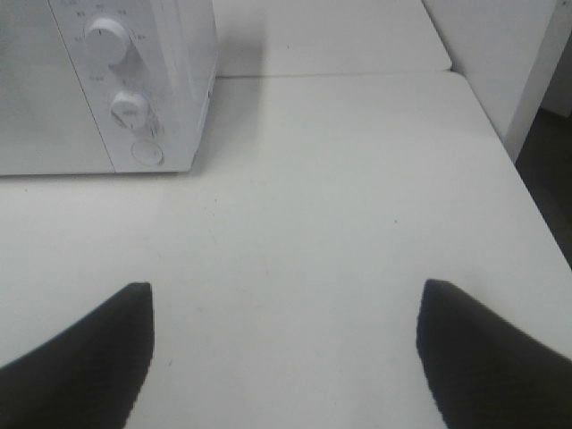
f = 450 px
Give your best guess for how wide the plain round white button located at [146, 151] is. It measures about 3.6 centimetres.
